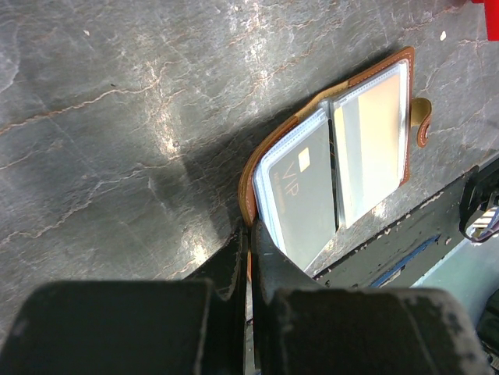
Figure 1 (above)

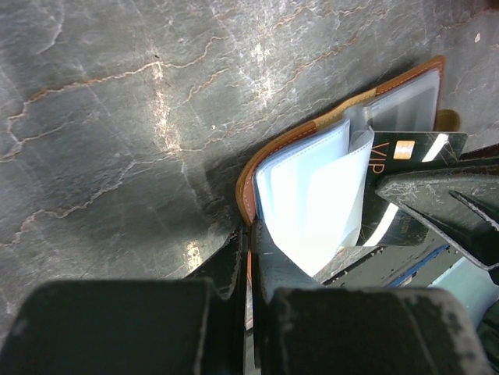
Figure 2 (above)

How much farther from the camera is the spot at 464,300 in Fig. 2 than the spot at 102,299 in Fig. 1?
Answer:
49.0 centimetres
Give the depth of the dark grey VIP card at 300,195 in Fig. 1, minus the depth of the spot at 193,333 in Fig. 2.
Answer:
13.0 centimetres
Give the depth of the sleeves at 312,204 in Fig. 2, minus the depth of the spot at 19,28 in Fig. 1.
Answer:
7.1 centimetres
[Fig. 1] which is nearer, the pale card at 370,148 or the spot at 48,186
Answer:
the spot at 48,186
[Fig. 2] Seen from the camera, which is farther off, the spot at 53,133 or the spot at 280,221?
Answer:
the spot at 280,221
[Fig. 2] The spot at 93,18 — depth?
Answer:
about 8.7 centimetres
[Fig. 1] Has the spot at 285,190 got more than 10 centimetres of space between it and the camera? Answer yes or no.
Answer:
yes
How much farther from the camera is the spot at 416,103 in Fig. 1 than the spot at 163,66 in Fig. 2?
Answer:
10.5 centimetres
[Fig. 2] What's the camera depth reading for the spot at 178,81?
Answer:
about 10.7 centimetres
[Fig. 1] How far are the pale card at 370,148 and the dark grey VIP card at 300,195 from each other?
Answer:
about 6.5 centimetres
